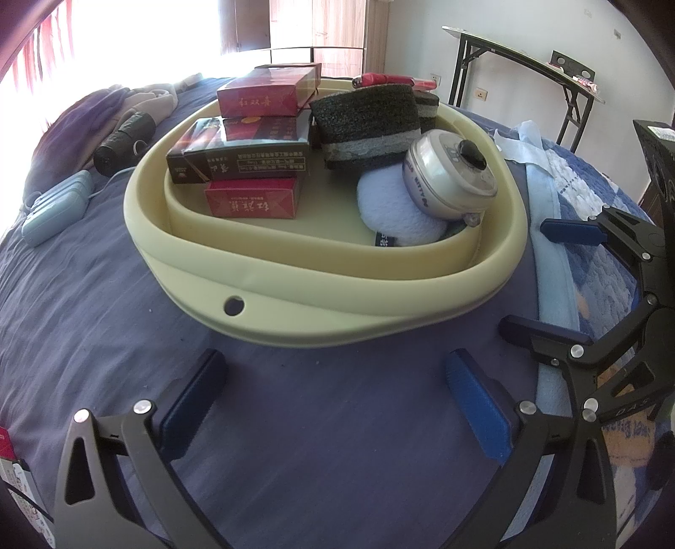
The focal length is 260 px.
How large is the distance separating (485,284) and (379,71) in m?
2.042

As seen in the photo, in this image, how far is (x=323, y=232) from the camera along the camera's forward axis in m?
0.152

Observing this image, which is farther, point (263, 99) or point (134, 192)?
point (263, 99)

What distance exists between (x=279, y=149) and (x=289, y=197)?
0.095 ft

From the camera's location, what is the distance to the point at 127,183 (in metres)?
0.185

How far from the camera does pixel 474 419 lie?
0.079 metres

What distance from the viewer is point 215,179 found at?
0.141m

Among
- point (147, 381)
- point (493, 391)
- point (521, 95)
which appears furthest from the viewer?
point (521, 95)

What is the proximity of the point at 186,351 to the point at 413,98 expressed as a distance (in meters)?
0.199

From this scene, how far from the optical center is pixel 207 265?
92mm

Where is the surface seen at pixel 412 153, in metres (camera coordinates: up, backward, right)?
(0.063, -0.120, 0.040)

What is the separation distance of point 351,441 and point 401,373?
0.041 m

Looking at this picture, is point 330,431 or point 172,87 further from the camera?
point 172,87

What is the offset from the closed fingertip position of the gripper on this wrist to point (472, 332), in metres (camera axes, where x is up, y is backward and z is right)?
(0.001, -0.003, 0.080)

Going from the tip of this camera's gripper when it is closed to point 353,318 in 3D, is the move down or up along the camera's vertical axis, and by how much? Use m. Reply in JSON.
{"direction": "up", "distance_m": 0.020}

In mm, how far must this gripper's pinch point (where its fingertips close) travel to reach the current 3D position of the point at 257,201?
93

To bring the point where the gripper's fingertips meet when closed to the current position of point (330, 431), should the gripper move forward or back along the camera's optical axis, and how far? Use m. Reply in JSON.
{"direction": "back", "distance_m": 0.030}

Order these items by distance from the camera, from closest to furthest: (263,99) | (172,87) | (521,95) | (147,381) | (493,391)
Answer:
(493,391) → (147,381) → (263,99) → (172,87) → (521,95)

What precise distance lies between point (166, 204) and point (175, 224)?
24 mm

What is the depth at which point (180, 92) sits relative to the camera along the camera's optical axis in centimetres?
34.8

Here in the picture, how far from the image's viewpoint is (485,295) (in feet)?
0.313

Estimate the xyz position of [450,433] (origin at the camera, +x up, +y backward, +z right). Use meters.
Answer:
(-0.077, -0.100, 0.056)

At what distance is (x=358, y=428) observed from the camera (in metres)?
0.102

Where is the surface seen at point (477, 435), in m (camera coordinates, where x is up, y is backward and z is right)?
(-0.060, -0.072, 0.053)

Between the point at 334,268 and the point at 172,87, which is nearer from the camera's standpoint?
the point at 334,268

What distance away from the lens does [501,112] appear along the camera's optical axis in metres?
1.354

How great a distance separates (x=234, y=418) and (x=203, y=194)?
0.134 meters
